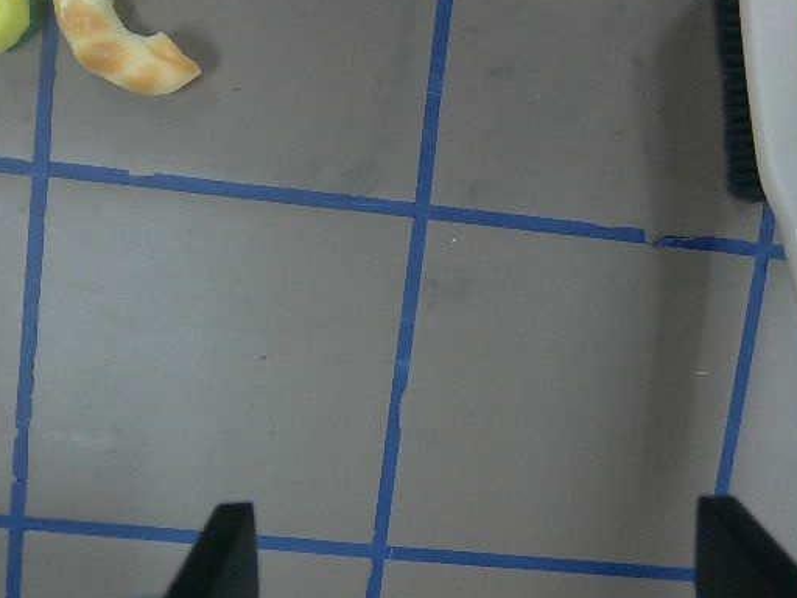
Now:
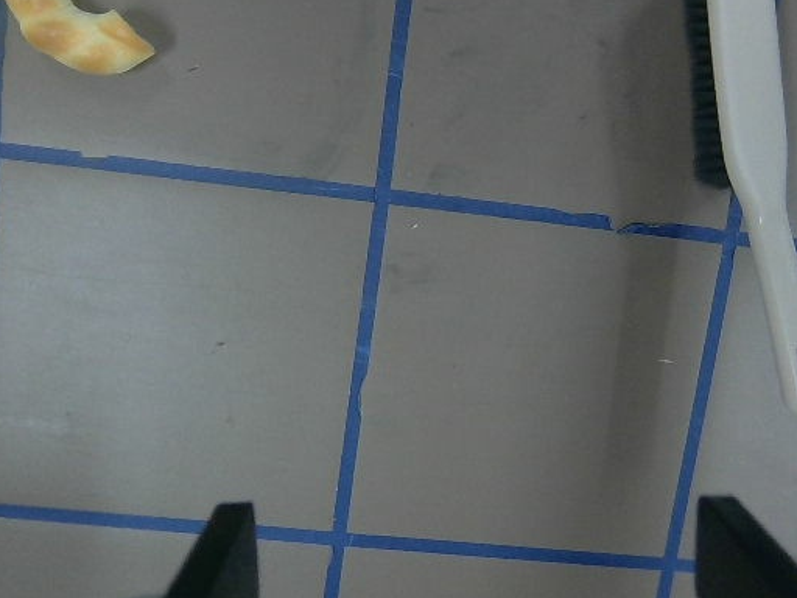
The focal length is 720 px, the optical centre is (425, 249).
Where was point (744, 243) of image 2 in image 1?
[778, 255]
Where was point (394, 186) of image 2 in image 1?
[433, 201]
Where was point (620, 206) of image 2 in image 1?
[654, 220]
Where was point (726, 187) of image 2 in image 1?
[759, 200]
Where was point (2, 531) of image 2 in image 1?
[46, 546]
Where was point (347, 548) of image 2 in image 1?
[387, 561]
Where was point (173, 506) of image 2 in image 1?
hidden
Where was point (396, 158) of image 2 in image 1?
[435, 174]
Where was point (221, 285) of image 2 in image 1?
[264, 300]
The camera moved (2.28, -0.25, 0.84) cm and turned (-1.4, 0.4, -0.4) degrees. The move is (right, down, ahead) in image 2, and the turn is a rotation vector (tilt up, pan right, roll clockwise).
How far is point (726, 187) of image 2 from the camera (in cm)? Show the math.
Match in image 1: (759, 200)
Lens distortion: small
With the camera's turn undone = (759, 200) rotated by (1.4, -0.4, 0.4) degrees = (754, 185)
Shift in x = 754 − 726 = 28 px
Pixels from centre = 754 − 425 = 329 px
Depth = (focal length × move right − pixels from centre × move ahead) / shift = (720 × 2.28 − 329 × 0.84) / 28 = (1641.6 − 276.36) / 28 = 1365.24 / 28 = 48.8 cm
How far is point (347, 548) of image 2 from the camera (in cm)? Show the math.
Match in image 1: (387, 561)
Lens distortion: small
With the camera's turn undone = (387, 561) rotated by (1.4, -0.4, 0.4) degrees = (380, 540)
Shift in x = 380 − 347 = 33 px
Pixels from centre = 380 − 425 = -45 px
Depth = (focal length × move right − pixels from centre × move ahead) / shift = (720 × 2.28 − (-45) × 0.84) / 33 = (1641.6 − (-37.8)) / 33 = 1679.4 / 33 = 50.9 cm
